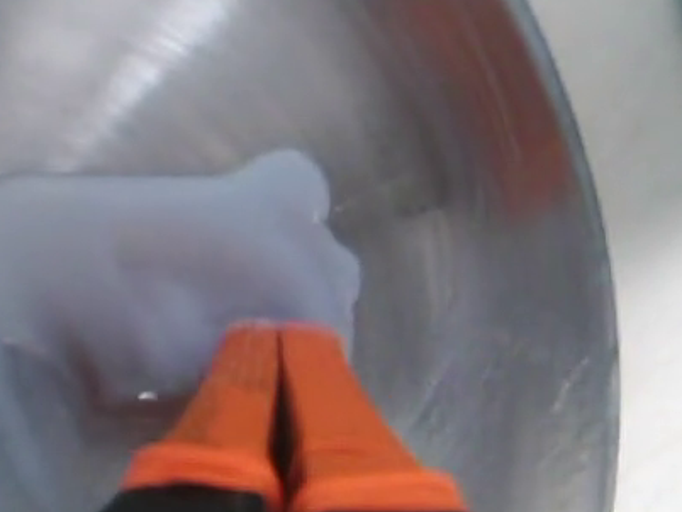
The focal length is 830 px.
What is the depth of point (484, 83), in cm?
12.7
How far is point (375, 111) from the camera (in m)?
0.12
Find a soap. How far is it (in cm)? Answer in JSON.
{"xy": [70, 302], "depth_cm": 11.2}
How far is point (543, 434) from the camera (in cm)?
14.1
